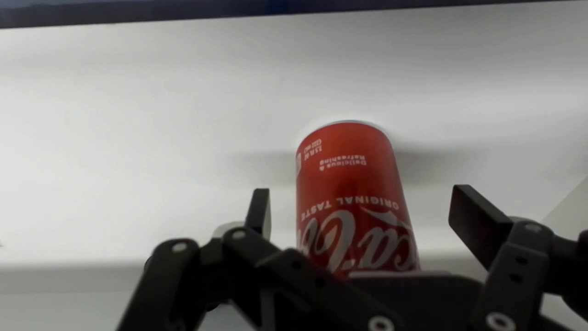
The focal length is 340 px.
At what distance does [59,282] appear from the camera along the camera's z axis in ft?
1.241

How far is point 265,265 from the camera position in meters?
0.092

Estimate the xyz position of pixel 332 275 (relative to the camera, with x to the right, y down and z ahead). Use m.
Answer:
(0.010, 0.029, 0.090)

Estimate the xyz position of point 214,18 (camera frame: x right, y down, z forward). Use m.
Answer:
(-0.034, -0.061, 0.140)

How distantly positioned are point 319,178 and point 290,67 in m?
0.056

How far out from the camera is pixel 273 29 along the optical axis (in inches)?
5.62

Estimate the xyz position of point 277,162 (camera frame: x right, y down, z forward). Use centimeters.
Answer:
(-1.2, -0.2, 20.7)

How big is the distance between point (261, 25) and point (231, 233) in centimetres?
8.6

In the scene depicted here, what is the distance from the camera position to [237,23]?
5.54 inches

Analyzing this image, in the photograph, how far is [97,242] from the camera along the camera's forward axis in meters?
0.298

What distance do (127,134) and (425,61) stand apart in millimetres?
160

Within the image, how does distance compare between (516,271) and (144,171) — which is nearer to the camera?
(516,271)

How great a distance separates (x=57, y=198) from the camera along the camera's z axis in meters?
0.243

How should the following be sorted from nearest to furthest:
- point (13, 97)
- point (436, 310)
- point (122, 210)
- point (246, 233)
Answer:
point (436, 310) → point (246, 233) → point (13, 97) → point (122, 210)

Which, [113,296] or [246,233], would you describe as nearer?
[246,233]

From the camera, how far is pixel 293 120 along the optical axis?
0.181 meters

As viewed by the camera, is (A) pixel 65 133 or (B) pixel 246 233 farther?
(A) pixel 65 133

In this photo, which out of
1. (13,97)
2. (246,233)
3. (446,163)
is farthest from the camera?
(446,163)

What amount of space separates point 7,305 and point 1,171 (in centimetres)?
29.0

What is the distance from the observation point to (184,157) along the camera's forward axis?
205 millimetres

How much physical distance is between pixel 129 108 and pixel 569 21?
20.5 cm

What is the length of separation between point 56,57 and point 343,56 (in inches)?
5.13

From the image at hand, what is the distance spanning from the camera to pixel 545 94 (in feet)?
0.548
